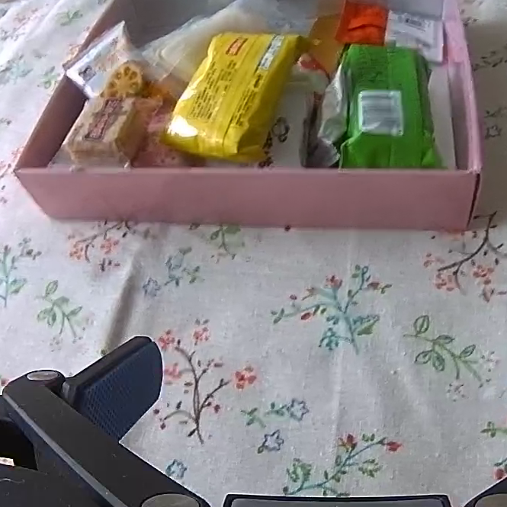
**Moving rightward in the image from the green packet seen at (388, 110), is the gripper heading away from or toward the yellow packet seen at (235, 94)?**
away from

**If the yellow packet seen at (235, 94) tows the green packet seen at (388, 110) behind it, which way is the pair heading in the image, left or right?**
left

